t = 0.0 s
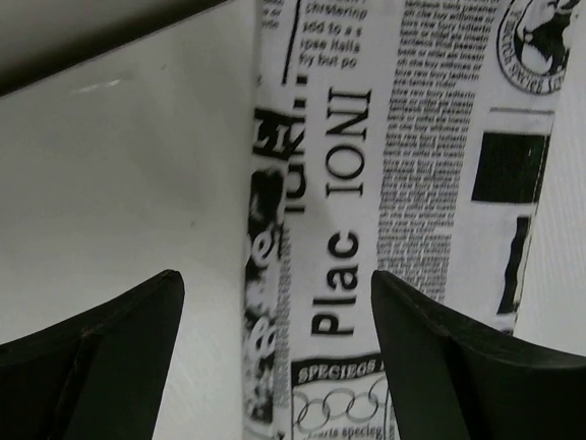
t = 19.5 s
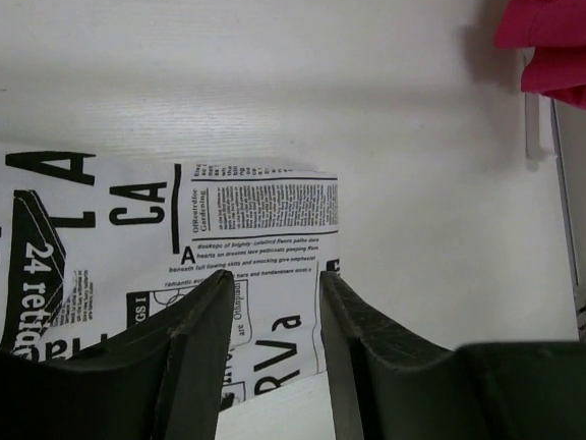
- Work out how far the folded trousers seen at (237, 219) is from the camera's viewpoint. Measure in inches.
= 13.0
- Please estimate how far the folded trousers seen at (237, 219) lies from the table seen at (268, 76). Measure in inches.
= 5.7
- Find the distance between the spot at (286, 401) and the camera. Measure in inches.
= 14.6
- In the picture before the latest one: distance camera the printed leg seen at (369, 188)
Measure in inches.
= 6.8
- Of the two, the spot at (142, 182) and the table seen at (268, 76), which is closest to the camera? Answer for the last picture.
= spot at (142, 182)
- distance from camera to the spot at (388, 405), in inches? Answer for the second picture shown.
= 2.0
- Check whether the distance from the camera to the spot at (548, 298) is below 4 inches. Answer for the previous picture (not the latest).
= No.
